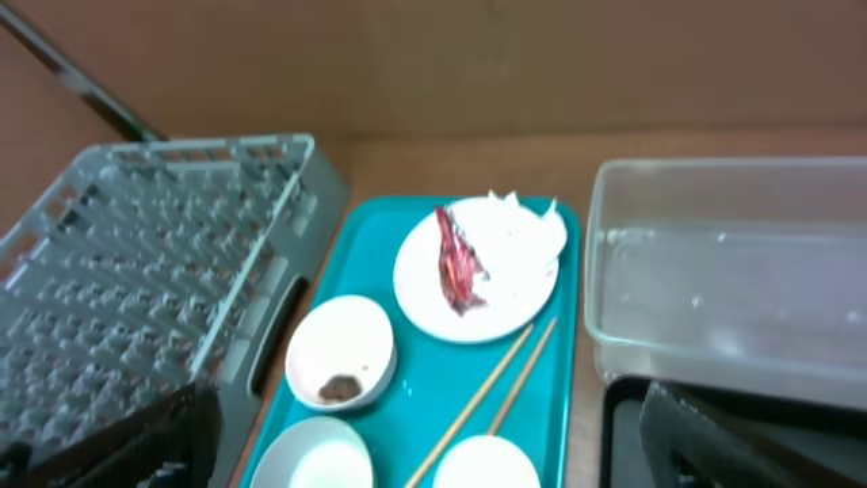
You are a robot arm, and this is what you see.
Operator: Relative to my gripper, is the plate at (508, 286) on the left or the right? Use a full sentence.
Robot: To bring the tool in line with the plate at (508, 286), nudge it right.
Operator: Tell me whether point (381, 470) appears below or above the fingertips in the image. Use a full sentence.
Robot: Point (381, 470) appears below the fingertips in the image.
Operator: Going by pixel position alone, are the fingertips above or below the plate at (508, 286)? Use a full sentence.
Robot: The fingertips appear below the plate at (508, 286) in the image.
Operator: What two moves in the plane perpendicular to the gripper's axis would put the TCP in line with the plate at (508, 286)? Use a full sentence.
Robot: It's 8.3 centimetres right and 17.2 centimetres down in the gripper's frame.
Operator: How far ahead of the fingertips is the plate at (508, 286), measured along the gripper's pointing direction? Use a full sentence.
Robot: Along where the gripper points, the separation between its tips and the plate at (508, 286) is 34.4 centimetres.
